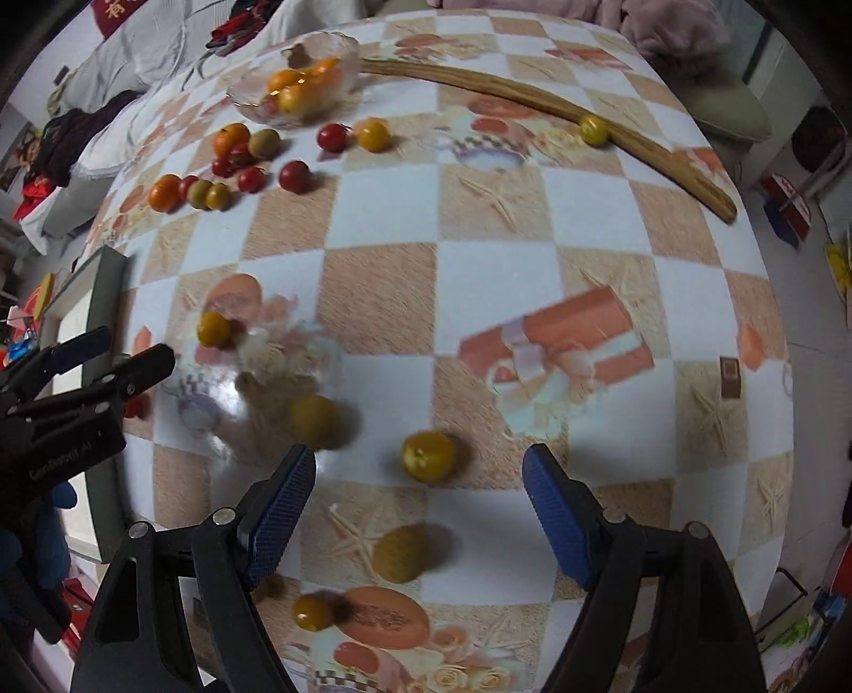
Query: How broad is the yellow tomato at (427, 457), in cm? Answer in a sentence.
Result: The true width of the yellow tomato at (427, 457) is 2.2 cm.
Query: what depth is the yellow fruit at (594, 129) at
[cm] Answer in a sentence.
Result: From the lens, the yellow fruit at (594, 129) is about 15.8 cm away.
Query: Please report the distance between the lens and the yellow tomato at (427, 457). [cm] Answer in a sentence.
Result: Along the camera's viewing axis, the yellow tomato at (427, 457) is 12.9 cm out.
Query: What is the Euclidean distance between the long wooden stick at (559, 106) and the yellow tomato at (427, 457), in cm? Answer in a sentence.
Result: The actual distance between the long wooden stick at (559, 106) and the yellow tomato at (427, 457) is close to 25.7 cm.
